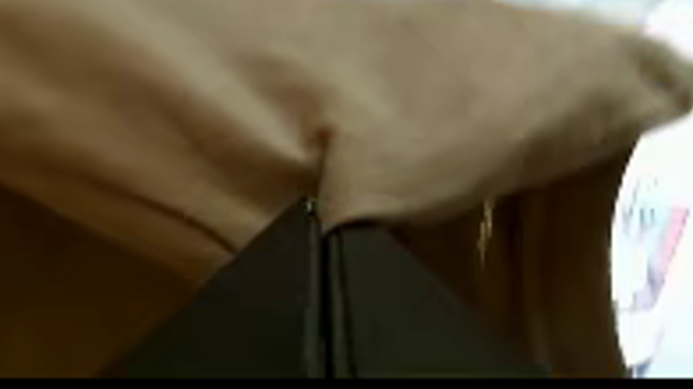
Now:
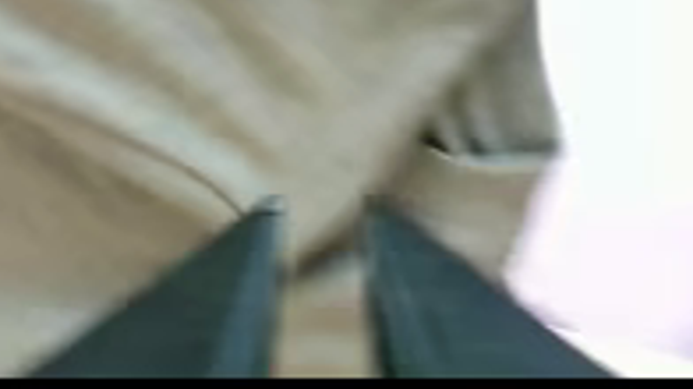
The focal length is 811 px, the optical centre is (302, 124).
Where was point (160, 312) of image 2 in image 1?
on the gripper
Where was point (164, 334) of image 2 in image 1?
on the gripper
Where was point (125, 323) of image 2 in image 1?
on the gripper
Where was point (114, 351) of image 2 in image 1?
on the gripper
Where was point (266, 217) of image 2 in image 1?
on the gripper
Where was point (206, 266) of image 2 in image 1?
on the gripper
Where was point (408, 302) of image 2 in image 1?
on the gripper
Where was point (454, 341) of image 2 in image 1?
on the gripper
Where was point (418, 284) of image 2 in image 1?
on the gripper
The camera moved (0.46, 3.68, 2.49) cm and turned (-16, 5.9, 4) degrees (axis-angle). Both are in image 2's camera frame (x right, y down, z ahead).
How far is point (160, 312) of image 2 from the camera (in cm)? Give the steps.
Match in image 1: it moves with the camera, so can't triangulate
Depth ≈ 11.3 cm
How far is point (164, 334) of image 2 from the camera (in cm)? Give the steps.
Match in image 1: it moves with the camera, so can't triangulate
Depth ≈ 10.7 cm
